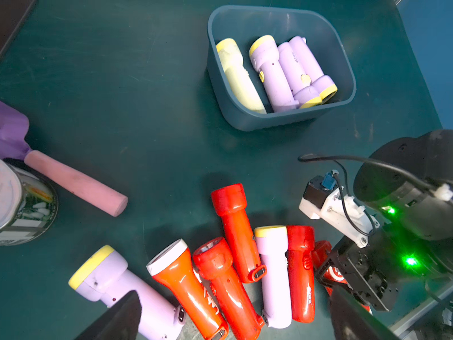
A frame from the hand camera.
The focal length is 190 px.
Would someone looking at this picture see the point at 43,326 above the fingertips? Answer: no
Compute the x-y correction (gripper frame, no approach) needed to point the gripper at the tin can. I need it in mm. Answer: left: 186 mm, then up: 4 mm
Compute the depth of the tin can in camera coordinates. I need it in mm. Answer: 158 mm
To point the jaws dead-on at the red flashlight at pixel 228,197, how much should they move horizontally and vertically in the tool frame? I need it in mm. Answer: left: 7 mm, then down: 38 mm
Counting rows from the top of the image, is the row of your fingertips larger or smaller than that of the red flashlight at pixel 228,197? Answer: larger
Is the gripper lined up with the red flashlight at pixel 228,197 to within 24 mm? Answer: no
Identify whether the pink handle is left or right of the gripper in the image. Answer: left
